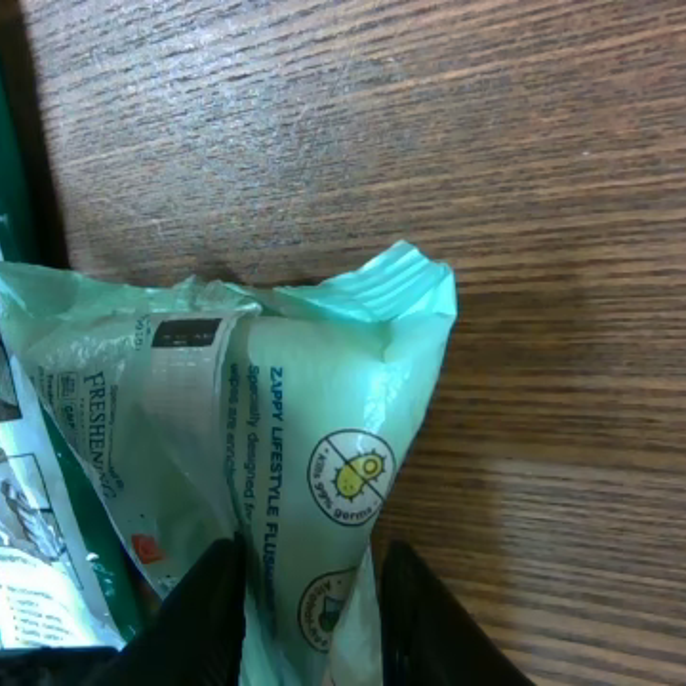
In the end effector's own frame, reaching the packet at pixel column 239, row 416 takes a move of 10 mm to the left, 27 mm up and 0 mm back.
